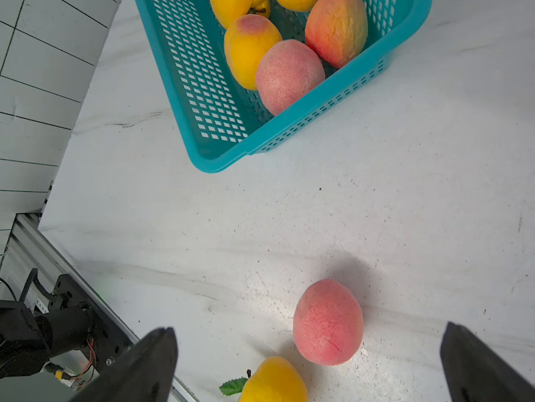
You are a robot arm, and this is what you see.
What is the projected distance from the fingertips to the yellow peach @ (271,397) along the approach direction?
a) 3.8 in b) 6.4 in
a) 3.8 in
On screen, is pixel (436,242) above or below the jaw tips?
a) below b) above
b) above
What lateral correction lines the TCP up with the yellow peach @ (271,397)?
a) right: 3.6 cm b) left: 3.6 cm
b) left: 3.6 cm
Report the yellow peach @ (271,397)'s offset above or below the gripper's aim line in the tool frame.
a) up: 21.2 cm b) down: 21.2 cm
b) down: 21.2 cm
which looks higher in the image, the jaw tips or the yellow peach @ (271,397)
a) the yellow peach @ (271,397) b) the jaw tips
b) the jaw tips
